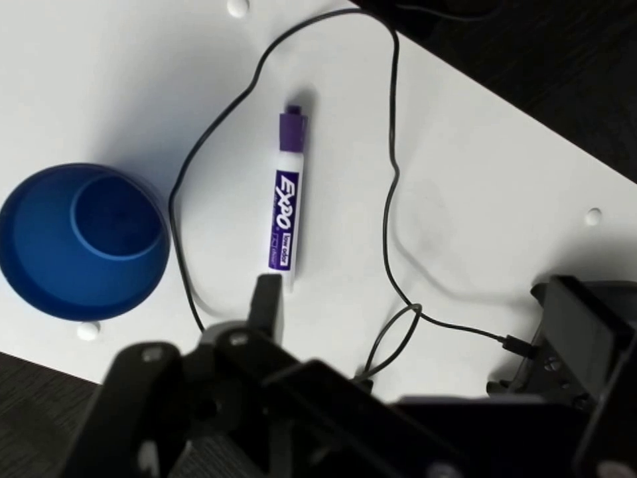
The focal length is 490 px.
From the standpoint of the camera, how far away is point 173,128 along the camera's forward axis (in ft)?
1.01

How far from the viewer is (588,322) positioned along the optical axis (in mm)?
133

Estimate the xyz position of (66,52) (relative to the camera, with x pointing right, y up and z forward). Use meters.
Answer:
(-0.150, 0.111, 0.291)

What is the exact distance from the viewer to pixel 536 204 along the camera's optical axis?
1.187 feet

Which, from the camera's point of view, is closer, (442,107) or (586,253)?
(442,107)

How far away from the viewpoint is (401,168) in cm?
33.9

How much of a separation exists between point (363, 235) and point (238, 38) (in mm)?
153

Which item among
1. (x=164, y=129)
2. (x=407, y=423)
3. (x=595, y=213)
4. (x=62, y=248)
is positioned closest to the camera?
(x=407, y=423)

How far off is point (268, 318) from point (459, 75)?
0.27 m

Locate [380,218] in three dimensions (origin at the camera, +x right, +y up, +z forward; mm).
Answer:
(44, 14, 343)

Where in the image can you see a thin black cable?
(393, 146)

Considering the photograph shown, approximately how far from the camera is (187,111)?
309mm

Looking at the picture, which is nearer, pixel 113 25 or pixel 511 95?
pixel 113 25

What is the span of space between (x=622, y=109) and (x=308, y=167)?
99.9cm

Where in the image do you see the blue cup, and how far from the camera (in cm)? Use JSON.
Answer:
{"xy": [46, 265], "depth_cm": 25.5}

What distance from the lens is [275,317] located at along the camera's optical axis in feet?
0.42

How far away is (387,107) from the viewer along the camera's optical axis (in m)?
0.33

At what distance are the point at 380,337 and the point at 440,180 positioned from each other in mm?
122

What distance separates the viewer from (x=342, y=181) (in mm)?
333
